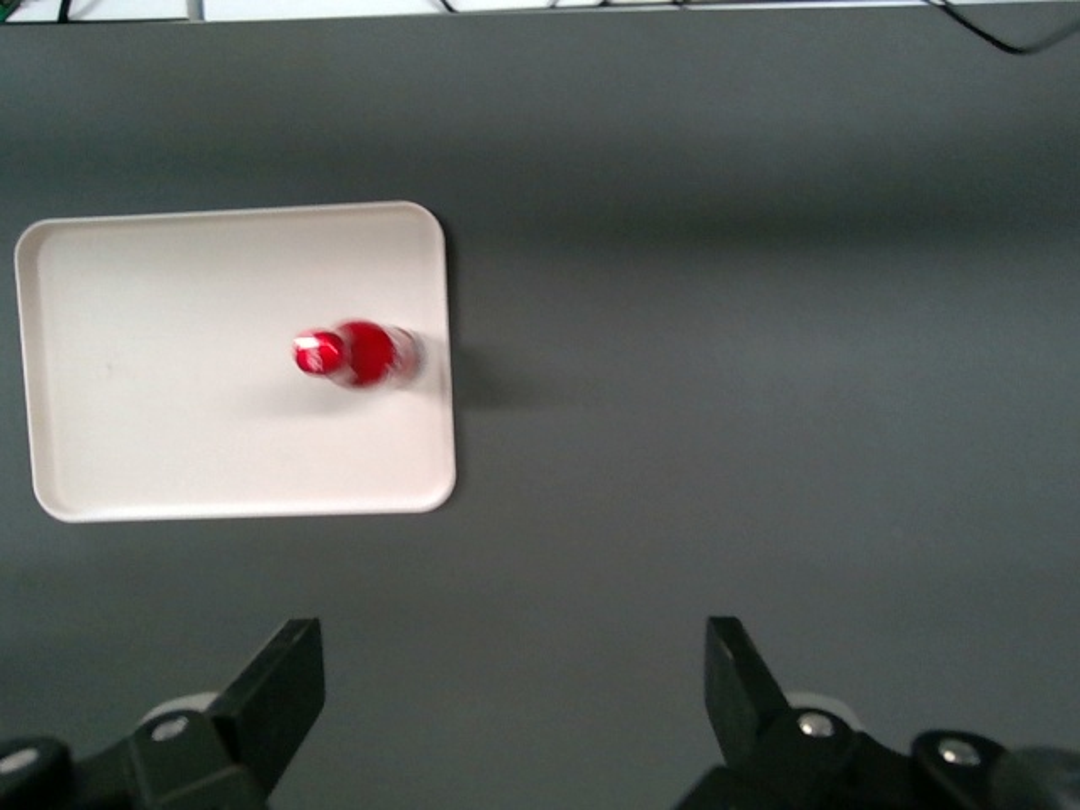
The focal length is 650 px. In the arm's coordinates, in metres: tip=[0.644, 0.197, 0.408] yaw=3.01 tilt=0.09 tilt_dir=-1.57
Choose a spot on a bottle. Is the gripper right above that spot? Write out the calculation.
Bottle: pixel (358, 353)
Where the gripper would land: (545, 449)
Error right in the picture ≈ -0.116 m
Error up in the picture ≈ 0.079 m
Picture right, in the arm's axes = (cos(yaw), sin(yaw)) = (cos(3.01), sin(3.01)) = (-0.991, 0.131)
Picture up, in the arm's axes = (-sin(yaw), cos(yaw)) = (-0.131, -0.991)
Move = error right × picture right + error up × picture up = -0.116 × (-0.991, 0.131) + 0.079 × (-0.131, -0.991) = (0.105, -0.093) m
Target = tip + move = (0.644, 0.197) + (0.105, -0.093) = (0.749, 0.104) m
Length of the move = √(0.105² + (-0.093)²) = 0.140 m
Lined up (within 0.02 m)? 0.140 ≥ 0.02, so no
